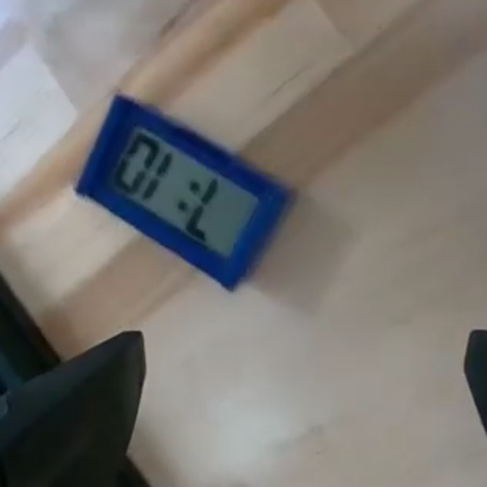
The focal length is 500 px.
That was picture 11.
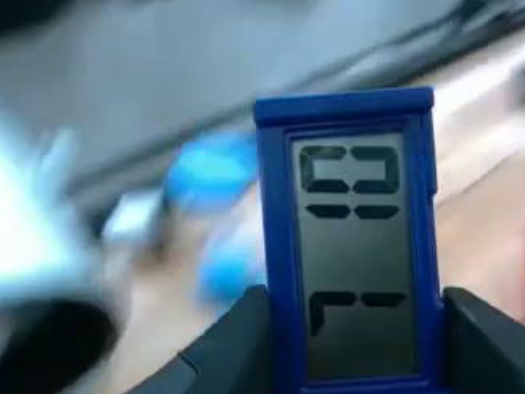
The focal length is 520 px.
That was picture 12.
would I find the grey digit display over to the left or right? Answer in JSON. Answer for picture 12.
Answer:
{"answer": "right"}
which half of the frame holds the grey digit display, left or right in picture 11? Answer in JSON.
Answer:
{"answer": "left"}
